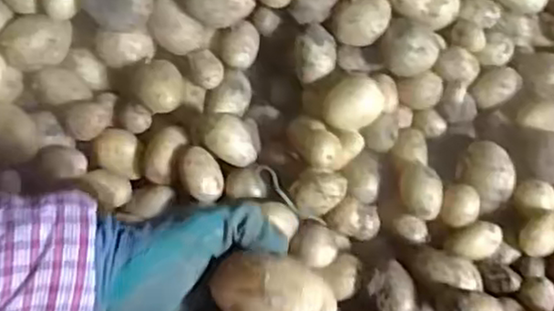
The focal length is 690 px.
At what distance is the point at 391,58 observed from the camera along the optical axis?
24.27 inches

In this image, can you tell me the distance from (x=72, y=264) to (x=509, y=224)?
16.43 inches

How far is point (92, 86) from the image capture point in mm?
654

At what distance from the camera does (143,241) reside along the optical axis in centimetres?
40.6

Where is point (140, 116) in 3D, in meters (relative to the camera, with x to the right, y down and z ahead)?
(-0.124, -0.035, 0.623)

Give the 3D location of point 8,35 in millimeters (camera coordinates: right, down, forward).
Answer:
(-239, -106, 611)

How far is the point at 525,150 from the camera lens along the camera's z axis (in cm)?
60.5

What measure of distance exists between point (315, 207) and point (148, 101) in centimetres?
18.1

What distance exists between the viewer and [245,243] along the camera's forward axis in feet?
1.364

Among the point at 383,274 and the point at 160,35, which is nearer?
the point at 383,274

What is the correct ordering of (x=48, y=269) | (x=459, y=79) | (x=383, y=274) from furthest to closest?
(x=459, y=79) > (x=383, y=274) > (x=48, y=269)

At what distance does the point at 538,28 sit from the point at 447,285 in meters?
0.306

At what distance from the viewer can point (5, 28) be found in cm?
61.3

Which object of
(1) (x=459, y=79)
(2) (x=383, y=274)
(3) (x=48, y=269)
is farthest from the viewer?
(1) (x=459, y=79)

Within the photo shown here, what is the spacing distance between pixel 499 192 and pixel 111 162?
0.346m

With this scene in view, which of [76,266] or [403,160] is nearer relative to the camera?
[76,266]

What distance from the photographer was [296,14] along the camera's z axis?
2.059 ft

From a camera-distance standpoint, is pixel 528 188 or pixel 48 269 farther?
pixel 528 188

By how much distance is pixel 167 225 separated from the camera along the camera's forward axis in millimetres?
409

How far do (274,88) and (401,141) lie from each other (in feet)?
0.463

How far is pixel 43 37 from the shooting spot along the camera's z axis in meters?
0.619

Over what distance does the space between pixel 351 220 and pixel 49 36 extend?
0.317 metres

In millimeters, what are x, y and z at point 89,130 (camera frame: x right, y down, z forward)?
(-168, -22, 614)
